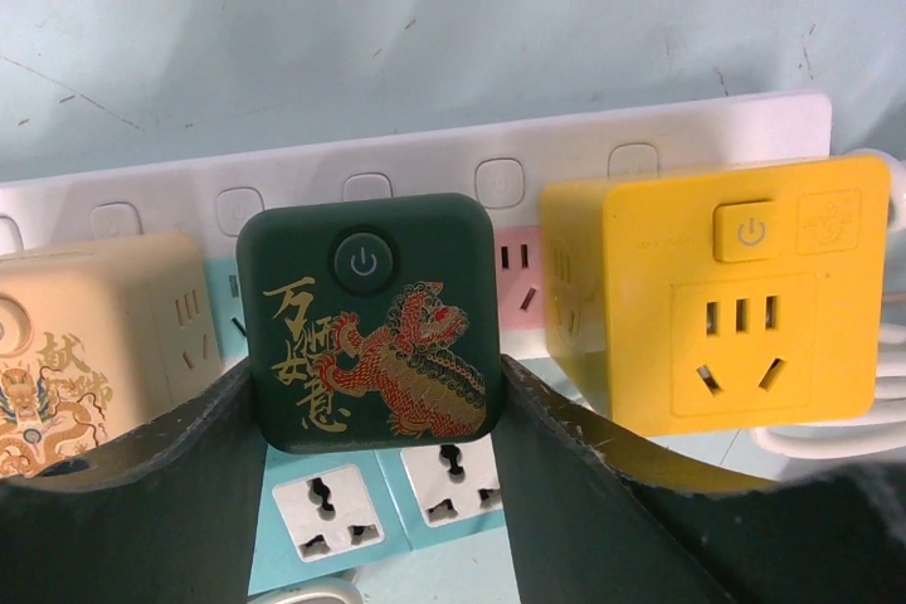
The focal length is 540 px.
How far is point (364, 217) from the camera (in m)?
0.116
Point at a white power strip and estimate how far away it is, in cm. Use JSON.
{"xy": [493, 162], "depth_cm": 16.8}
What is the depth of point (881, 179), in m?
0.110
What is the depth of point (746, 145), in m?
0.165
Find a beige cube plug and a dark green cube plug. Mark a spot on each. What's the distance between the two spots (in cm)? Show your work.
Beige cube plug: at (57, 334), depth ≈ 12.2 cm
Dark green cube plug: at (368, 273), depth ≈ 11.7 cm
Gap in the image plane ≈ 7.2 cm
Depth gap = 12.2 - 11.7 = 0.5 cm
Distance = √(gap in the image plane² + depth gap²) = √(7.2² + 0.5²) = 7.2 cm
